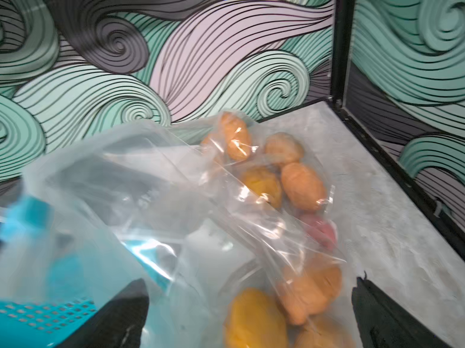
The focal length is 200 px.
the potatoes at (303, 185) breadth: 2.3 inches
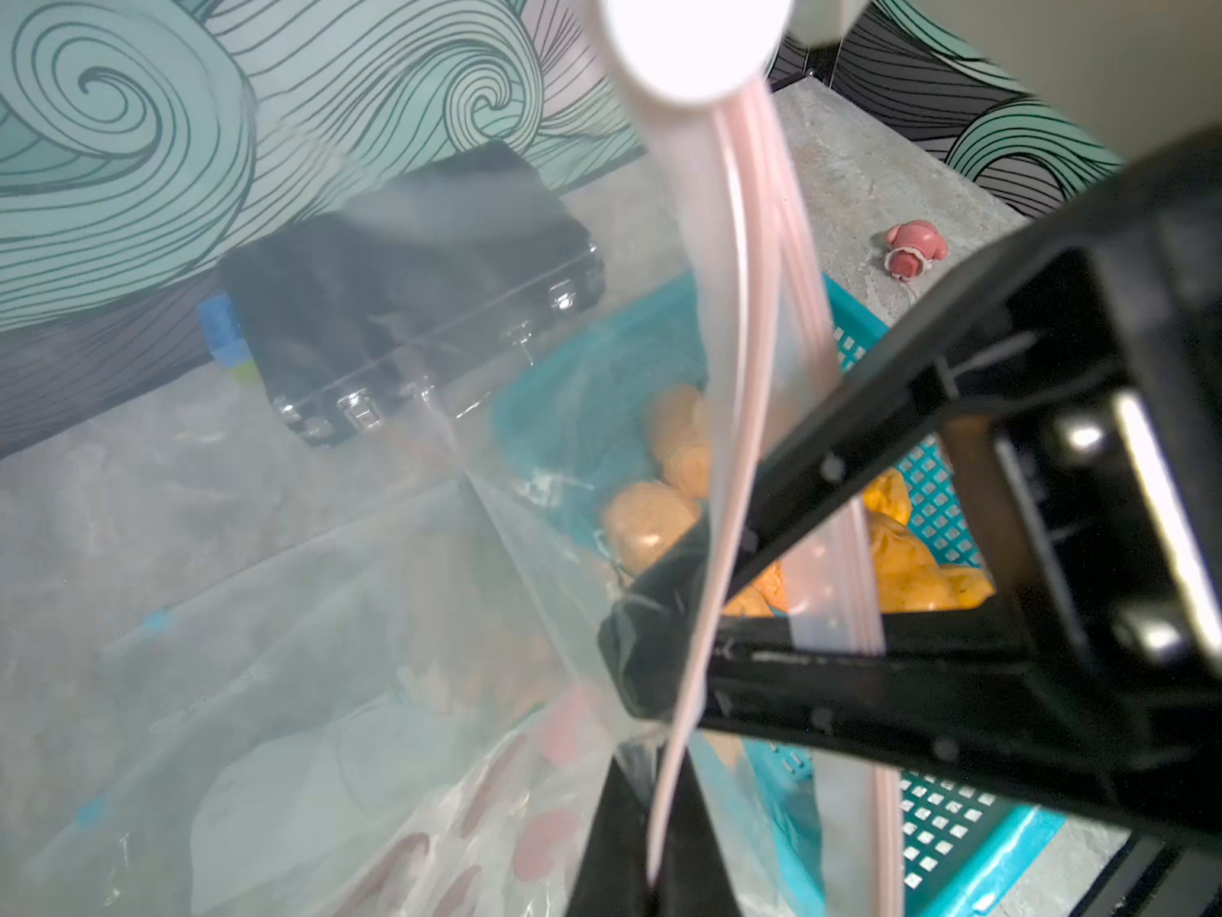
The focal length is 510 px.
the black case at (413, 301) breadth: 11.7 inches
